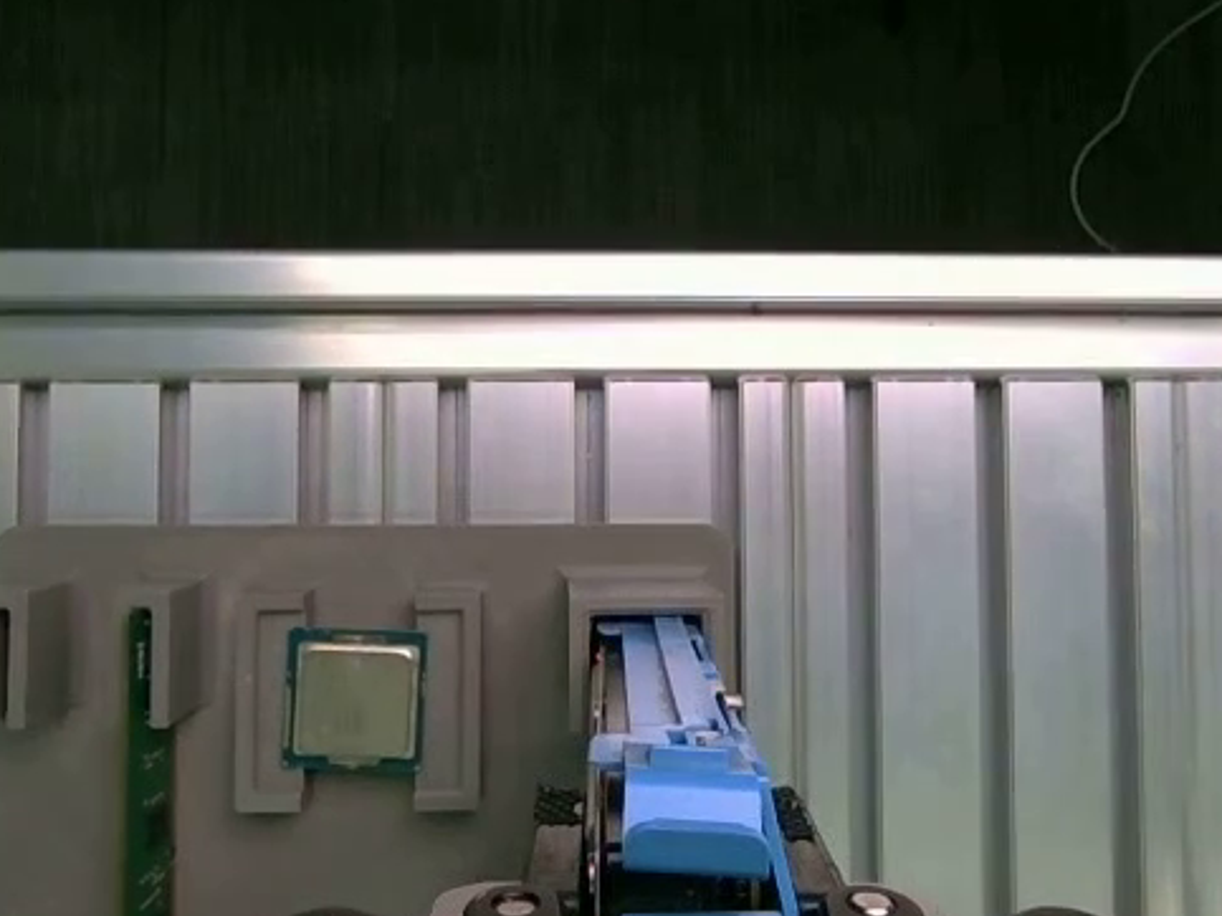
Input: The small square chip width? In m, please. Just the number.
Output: 0.036
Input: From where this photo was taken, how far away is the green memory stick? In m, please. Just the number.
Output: 0.256
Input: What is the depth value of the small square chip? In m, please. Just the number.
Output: 0.265
